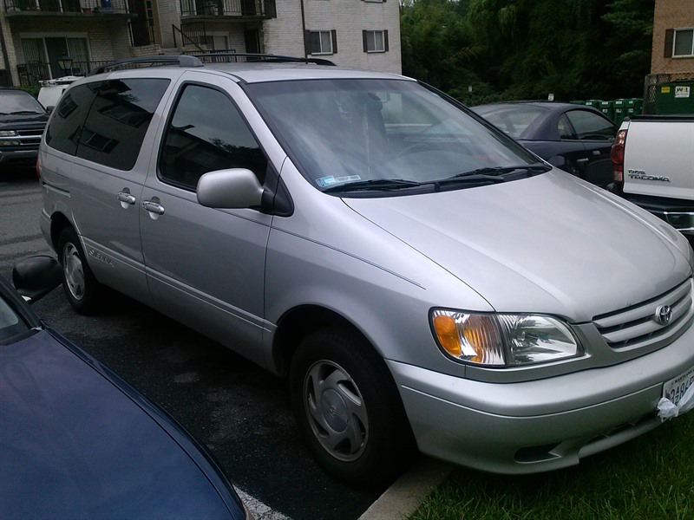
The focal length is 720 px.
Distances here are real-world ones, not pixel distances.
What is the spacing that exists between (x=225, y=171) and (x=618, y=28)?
37387 mm

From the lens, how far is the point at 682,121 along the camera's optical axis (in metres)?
5.69

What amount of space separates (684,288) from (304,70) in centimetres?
229

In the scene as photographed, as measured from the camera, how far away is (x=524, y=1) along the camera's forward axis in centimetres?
4047

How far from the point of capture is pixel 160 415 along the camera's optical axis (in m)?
2.17

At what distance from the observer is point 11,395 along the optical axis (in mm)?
2102

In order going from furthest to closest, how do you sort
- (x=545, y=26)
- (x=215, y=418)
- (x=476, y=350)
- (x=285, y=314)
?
(x=545, y=26)
(x=215, y=418)
(x=285, y=314)
(x=476, y=350)

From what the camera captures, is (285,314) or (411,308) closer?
(411,308)

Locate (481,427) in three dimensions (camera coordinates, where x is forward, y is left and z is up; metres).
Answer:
(2.54, -0.48, -0.59)

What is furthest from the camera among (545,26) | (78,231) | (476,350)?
(545,26)

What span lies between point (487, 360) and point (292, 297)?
3.20 ft

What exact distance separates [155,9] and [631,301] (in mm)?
31329

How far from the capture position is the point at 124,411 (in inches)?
83.5

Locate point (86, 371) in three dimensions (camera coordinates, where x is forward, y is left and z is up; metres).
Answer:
(2.30, 0.83, -0.36)

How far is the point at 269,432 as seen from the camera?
3705 mm

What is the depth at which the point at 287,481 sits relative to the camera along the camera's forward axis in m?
3.24

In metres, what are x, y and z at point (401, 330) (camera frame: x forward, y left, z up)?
(2.70, -0.20, -0.26)

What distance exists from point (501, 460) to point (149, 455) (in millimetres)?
1326

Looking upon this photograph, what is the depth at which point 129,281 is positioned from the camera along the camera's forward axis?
4.50 meters

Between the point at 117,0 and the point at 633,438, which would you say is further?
the point at 117,0

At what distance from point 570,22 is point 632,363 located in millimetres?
40204

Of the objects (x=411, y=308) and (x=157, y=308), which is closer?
(x=411, y=308)

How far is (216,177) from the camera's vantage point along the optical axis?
3174mm
